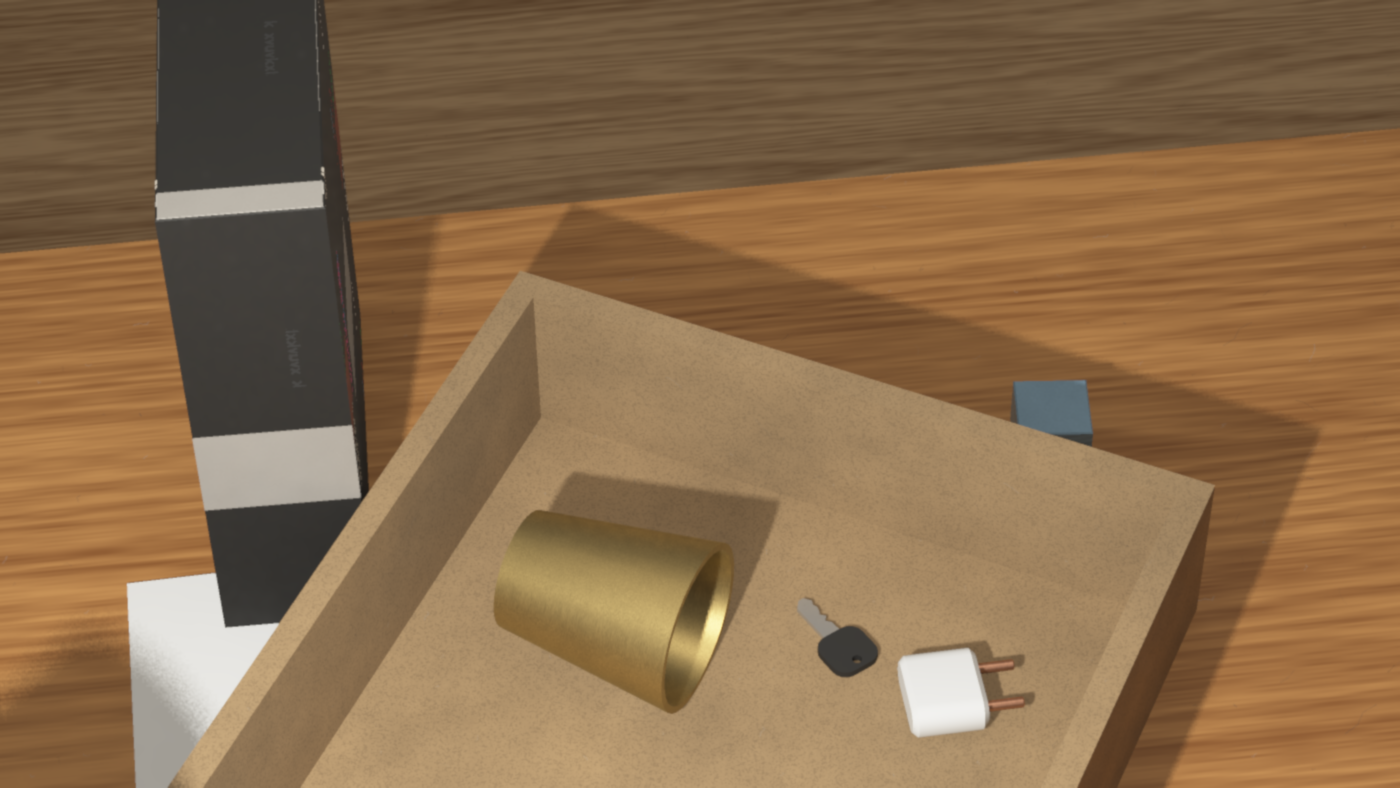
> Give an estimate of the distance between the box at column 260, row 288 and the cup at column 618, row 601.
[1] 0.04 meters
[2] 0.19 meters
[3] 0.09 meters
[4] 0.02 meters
[2] 0.19 meters
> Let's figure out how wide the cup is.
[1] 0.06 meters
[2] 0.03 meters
[1] 0.06 meters
